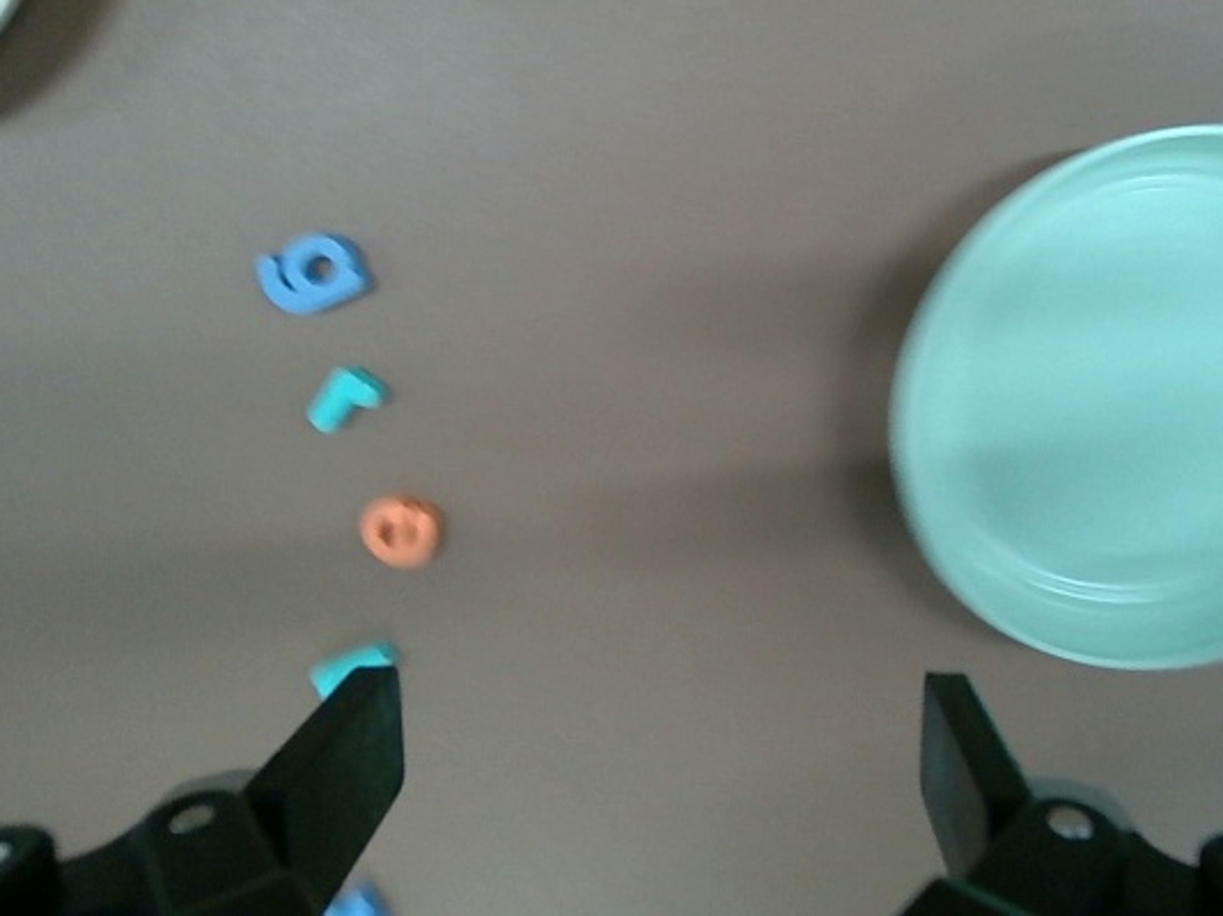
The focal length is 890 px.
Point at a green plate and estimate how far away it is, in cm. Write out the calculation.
Location: (1173, 393)
Endpoints: (1172, 129), (1172, 666)
Size in pixels = 666 - 129 = 537 px
Actual size ≈ 19.8 cm
Distance = focal length × actual size / size in pixels = 890 × 19.8 / 537 = 32.8 cm
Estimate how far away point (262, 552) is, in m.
0.341
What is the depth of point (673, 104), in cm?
30.6
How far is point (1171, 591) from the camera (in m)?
0.345
